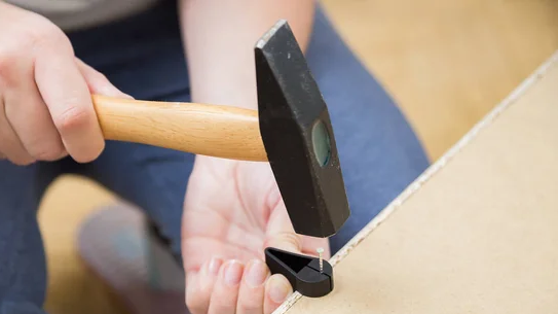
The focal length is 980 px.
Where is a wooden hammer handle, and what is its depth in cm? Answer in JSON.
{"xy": [183, 128], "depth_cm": 51.3}
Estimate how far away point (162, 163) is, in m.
0.689
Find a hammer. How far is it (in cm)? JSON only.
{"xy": [254, 133], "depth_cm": 49.0}
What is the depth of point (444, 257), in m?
0.507
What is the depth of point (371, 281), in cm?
49.9
